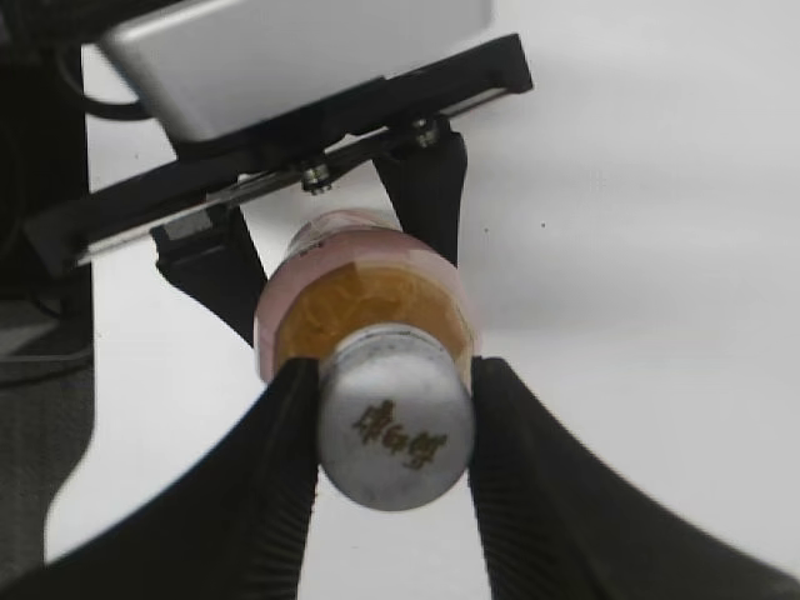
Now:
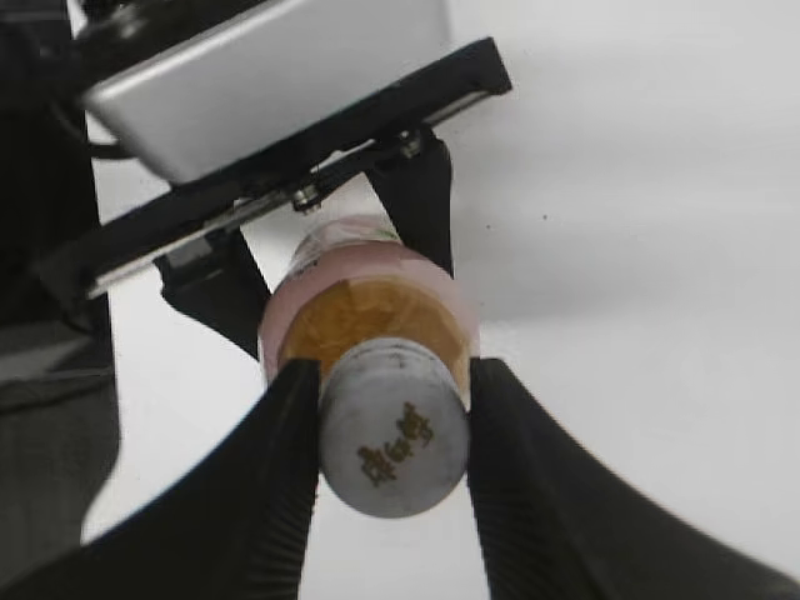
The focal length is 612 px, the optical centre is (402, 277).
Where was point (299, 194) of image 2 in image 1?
[310, 173]
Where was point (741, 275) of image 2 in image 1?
[736, 302]
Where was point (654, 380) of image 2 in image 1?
[642, 401]
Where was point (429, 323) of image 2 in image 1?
[439, 316]
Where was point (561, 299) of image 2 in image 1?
[556, 311]
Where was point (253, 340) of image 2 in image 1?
[248, 324]
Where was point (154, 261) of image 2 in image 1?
[151, 232]
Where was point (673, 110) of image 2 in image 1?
[681, 131]
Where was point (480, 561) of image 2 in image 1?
[453, 573]
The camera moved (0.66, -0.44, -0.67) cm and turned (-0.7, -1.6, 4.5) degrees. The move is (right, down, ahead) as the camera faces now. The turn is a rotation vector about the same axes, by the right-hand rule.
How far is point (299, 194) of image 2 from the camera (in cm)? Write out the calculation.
Same point in image 1: (310, 173)
Lens distortion: small
With the camera's turn undone = (310, 173) rotated by (0.7, 1.6, -4.5) degrees = (319, 173)
Shift in y = 173 - 194 = -21 px
Pixels from centre = 173 - 277 = -104 px
Depth = (focal length · move down - pixels from centre · move ahead) / shift = (612 · (-0.44) - (-104) · (-0.67)) / (-21) = (-269.28 - 69.68) / (-21) = -338.96 / (-21) = 16.1 cm
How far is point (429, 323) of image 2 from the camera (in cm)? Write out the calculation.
Same point in image 1: (439, 316)
Lens distortion: small
With the camera's turn undone = (439, 316) rotated by (0.7, 1.6, -4.5) degrees = (459, 305)
Shift in x = 459 - 429 = 30 px
Pixels from centre = 459 - 402 = 57 px
Depth = (focal length · move right - pixels from centre · move ahead) / shift = (612 · 0.66 - 57 · (-0.67)) / 30 = (403.92 - (-38.19)) / 30 = 442.11 / 30 = 14.7 cm
